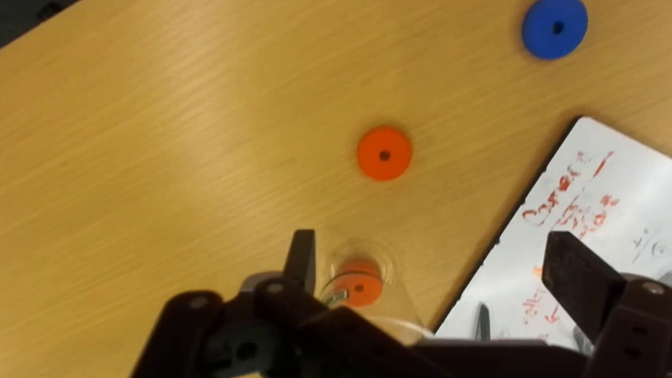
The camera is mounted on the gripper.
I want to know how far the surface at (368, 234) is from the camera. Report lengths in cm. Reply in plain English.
About 32.6 cm.

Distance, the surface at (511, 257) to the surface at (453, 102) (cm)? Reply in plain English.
~13.0 cm

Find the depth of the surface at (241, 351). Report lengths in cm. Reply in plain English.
That's 11.3 cm.

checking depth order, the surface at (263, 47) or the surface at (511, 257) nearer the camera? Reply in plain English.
The surface at (263, 47) is closer.

